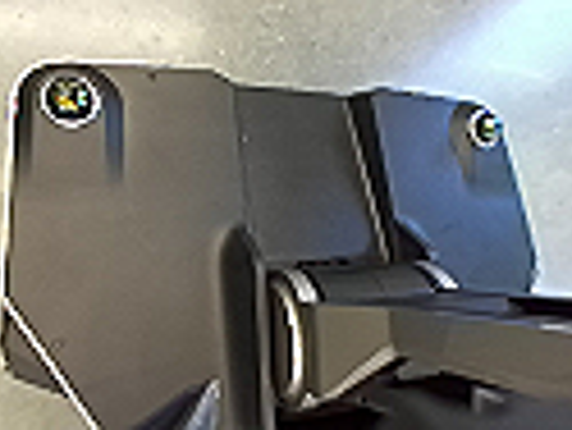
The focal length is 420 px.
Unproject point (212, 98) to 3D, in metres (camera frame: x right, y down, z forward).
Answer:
(-0.083, -0.133, 0.469)

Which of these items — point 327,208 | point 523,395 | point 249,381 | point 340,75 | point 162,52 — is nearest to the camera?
point 523,395

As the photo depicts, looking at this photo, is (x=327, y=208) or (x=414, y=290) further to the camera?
(x=327, y=208)

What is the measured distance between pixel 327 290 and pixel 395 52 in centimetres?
76.4

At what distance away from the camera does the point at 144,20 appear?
754 millimetres

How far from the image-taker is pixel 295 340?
0.363 meters

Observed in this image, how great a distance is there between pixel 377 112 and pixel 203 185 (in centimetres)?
26.3

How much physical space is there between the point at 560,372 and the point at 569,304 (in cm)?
10.6

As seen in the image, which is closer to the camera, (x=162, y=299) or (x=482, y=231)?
(x=162, y=299)

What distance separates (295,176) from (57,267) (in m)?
0.285

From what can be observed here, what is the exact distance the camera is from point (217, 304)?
1.329ft

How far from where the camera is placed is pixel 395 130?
1.834 ft

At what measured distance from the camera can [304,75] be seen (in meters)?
0.861

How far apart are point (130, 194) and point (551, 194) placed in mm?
1079

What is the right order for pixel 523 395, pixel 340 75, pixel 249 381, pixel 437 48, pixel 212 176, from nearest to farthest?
pixel 523 395, pixel 249 381, pixel 212 176, pixel 340 75, pixel 437 48

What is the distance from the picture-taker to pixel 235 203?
17.37 inches

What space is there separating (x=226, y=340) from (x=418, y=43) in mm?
870

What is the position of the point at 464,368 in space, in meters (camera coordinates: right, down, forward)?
(0.106, 0.092, 0.251)

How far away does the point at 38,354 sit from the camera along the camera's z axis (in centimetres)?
36.5

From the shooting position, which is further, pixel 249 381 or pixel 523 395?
pixel 249 381

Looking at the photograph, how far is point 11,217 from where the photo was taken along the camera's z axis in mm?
372

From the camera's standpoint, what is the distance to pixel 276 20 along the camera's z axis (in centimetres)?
85.2

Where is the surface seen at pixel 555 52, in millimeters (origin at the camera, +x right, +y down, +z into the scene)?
(737, -445, 1155)
